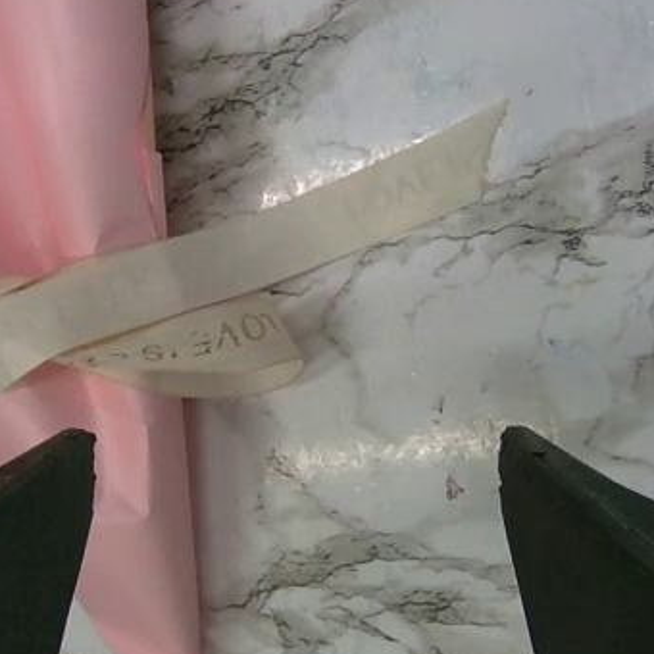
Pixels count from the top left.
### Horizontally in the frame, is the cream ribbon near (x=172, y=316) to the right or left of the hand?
left

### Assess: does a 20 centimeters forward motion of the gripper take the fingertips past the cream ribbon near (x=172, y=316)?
Yes

